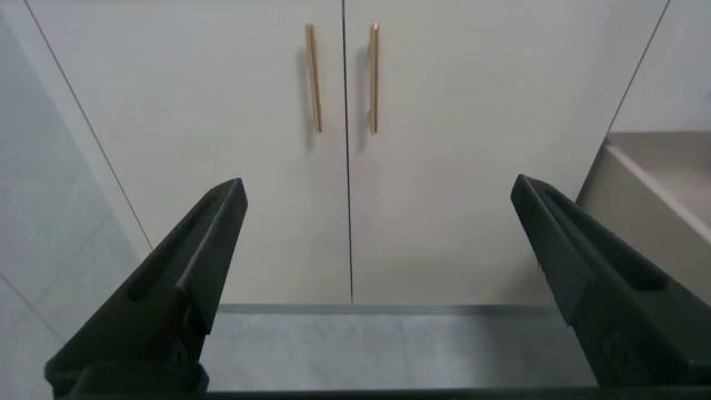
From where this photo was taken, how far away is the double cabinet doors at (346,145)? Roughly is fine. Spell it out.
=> Fifty-seven centimetres
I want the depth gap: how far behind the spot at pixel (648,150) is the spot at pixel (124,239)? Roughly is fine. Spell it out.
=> Twelve centimetres
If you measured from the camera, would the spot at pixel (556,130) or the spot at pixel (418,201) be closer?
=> The spot at pixel (556,130)
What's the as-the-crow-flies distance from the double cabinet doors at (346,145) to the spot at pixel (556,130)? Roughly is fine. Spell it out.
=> Thirty-two centimetres
